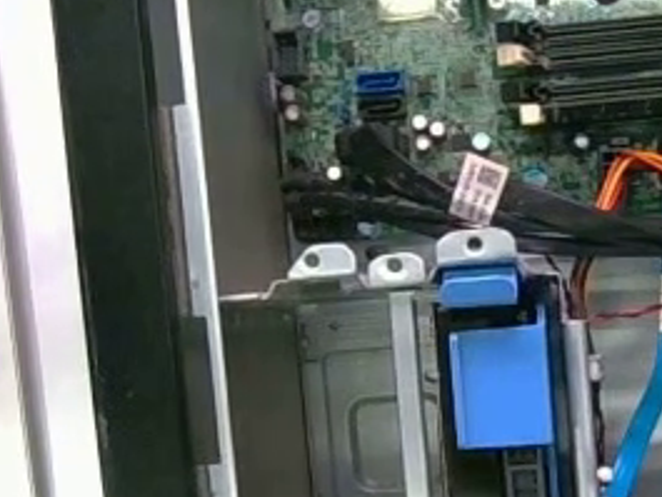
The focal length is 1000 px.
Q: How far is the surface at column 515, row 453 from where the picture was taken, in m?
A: The surface at column 515, row 453 sits about 0.216 m away.
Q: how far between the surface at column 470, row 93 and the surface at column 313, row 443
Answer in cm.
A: It comes to 14.3 cm.
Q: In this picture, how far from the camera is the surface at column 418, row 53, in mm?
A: 362 mm, roughly.
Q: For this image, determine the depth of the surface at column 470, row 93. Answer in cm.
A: That's 35.7 cm.
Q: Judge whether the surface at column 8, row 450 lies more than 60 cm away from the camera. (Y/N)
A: N.
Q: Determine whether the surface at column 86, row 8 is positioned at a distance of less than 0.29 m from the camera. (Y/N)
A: Y.
